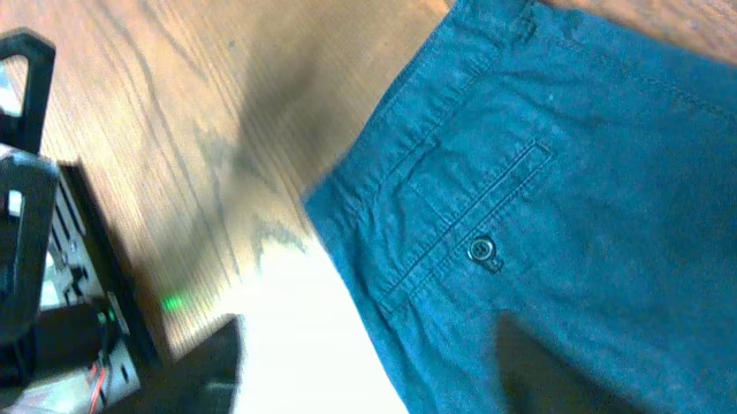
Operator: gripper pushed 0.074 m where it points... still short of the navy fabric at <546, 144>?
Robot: yep
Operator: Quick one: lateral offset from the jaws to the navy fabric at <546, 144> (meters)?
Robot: right: 0.103 m
